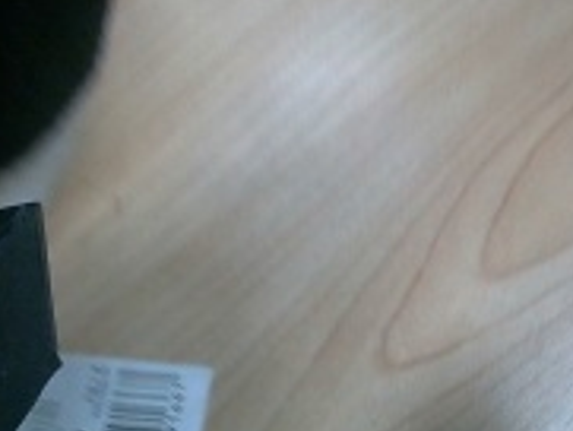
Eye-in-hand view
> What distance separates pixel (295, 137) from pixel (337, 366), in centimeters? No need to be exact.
Approx. 5 centimeters.
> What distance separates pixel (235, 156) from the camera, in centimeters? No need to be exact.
Approx. 15 centimeters.
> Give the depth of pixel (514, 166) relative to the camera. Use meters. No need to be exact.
Approx. 0.15 meters.
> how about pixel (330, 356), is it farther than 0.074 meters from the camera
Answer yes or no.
Yes.
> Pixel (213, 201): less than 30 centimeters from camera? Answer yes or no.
Yes.
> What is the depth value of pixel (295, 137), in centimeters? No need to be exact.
Approx. 15 centimeters.
